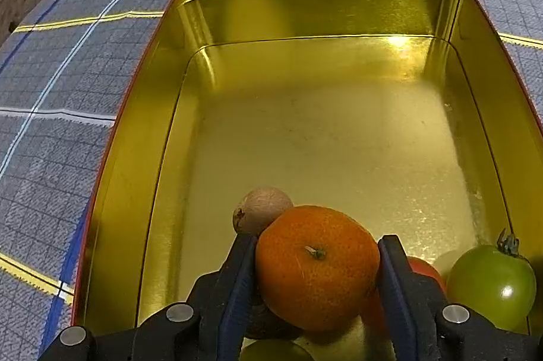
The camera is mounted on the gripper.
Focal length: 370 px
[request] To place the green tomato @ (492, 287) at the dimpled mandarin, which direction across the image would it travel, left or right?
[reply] left
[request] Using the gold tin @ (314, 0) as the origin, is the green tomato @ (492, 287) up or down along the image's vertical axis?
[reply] down
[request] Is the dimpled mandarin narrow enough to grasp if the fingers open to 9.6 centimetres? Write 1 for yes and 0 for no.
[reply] 1
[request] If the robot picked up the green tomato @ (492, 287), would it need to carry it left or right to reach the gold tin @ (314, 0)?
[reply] left
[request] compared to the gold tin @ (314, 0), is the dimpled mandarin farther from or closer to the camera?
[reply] closer
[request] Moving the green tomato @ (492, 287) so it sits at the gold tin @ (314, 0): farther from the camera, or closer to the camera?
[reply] farther
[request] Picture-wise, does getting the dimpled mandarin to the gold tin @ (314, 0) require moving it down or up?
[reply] up
